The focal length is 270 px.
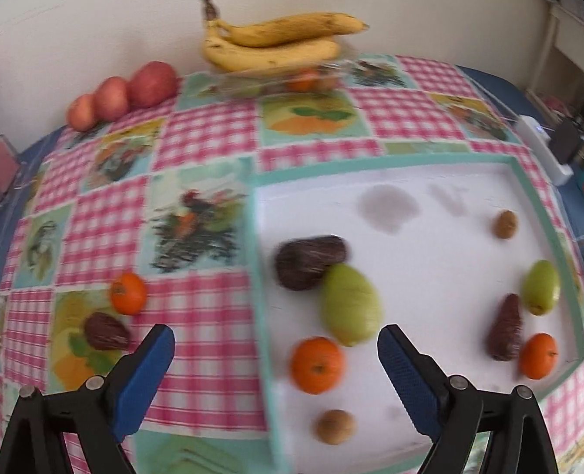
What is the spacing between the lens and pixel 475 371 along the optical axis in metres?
0.148

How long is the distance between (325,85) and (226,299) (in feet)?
0.882

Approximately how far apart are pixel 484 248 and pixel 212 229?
0.242 metres

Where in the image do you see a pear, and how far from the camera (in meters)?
(351, 304), 0.148 meters

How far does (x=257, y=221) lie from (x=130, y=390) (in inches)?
6.28

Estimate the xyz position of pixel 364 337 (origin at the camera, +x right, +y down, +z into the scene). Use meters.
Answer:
(0.043, 0.058, 0.145)

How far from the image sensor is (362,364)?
0.527 feet

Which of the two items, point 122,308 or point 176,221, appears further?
point 176,221

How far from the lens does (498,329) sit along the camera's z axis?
14.4 cm

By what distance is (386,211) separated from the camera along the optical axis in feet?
0.707

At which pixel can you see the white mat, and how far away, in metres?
(441, 232), 0.203 metres

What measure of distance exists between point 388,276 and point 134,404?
17.8cm

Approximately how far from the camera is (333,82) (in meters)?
0.287

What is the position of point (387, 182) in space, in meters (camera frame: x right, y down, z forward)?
(0.086, -0.050, 0.229)

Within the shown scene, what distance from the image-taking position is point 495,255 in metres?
0.189

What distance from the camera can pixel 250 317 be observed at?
184mm

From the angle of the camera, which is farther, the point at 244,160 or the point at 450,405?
the point at 244,160

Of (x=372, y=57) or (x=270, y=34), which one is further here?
(x=372, y=57)

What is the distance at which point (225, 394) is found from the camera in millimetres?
158

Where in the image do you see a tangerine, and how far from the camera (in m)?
[317, 365], 0.138 m
